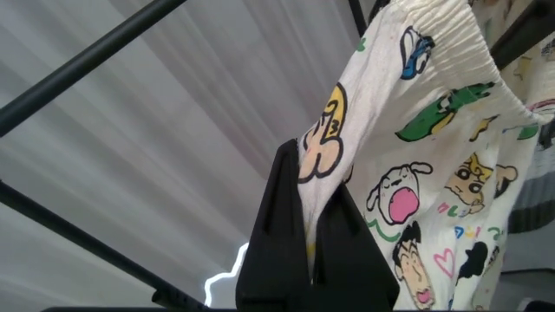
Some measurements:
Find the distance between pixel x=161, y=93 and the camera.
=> 1076 millimetres
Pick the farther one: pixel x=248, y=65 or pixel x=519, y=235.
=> Pixel x=248, y=65
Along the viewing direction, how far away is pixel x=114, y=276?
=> 1153 millimetres
